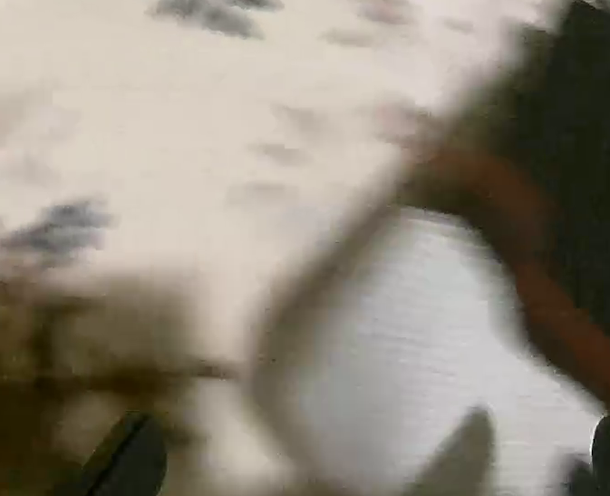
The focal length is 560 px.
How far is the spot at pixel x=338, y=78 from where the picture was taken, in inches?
I'd say 9.4 in.

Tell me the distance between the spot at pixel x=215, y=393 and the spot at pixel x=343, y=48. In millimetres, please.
About 160 mm.

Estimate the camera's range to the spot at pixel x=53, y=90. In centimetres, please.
24.4 cm from the camera.

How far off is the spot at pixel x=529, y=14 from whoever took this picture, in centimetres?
Looks like 25.3 cm.

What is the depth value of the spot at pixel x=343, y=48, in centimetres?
Looks like 24.6 cm.

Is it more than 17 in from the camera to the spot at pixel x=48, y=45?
no

